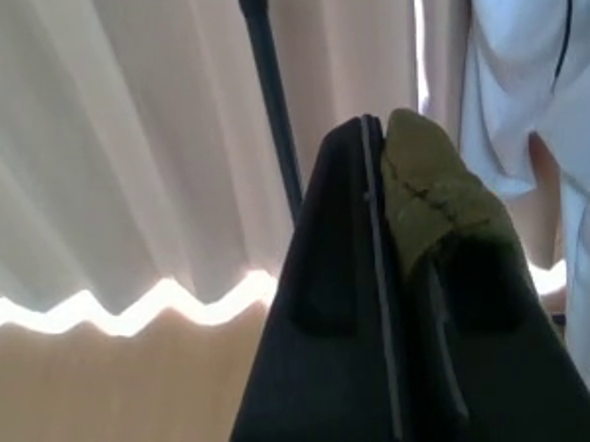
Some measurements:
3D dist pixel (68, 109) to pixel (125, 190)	0.171 meters
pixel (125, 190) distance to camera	1.032 meters
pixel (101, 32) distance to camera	0.820 meters
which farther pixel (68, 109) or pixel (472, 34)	pixel (68, 109)
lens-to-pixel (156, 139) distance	0.948 meters
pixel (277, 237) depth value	1.120 meters
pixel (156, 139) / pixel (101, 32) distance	0.182 meters
